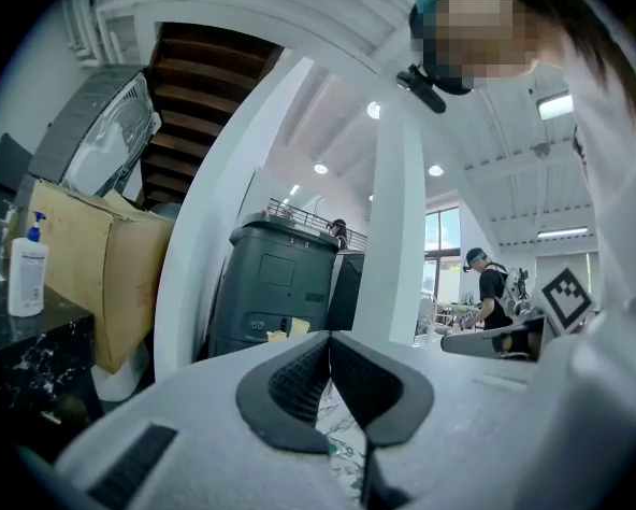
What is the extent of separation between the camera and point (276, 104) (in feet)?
3.194

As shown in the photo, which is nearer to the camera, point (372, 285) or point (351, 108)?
point (372, 285)

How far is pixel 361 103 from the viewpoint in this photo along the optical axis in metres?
3.470

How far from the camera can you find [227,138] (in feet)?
1.844

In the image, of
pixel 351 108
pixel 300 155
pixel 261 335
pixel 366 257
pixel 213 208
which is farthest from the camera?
pixel 300 155

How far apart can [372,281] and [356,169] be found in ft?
19.939

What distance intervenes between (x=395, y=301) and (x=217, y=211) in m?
0.903

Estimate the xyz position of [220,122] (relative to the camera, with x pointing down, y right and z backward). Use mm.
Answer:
(-1347, -1020, -1254)

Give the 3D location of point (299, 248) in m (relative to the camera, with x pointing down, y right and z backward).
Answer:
(-0.034, -0.091, -0.778)

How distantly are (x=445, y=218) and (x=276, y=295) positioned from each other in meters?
6.635

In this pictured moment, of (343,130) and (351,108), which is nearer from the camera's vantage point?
(351,108)

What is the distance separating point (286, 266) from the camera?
742 mm

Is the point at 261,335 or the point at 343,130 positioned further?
the point at 343,130

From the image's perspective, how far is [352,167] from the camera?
18.539 feet

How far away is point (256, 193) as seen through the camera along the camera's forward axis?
5.595ft

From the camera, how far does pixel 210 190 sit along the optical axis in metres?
0.539

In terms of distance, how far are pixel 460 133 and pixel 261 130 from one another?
2.085 m

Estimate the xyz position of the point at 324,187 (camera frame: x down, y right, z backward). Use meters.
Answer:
(-2.602, 0.250, -5.993)

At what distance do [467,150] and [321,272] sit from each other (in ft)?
7.777

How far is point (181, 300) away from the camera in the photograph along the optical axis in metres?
0.483

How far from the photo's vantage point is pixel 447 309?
148.18 inches

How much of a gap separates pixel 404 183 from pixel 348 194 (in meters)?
6.147

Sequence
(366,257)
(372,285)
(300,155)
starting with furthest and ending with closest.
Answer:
(300,155) > (366,257) > (372,285)
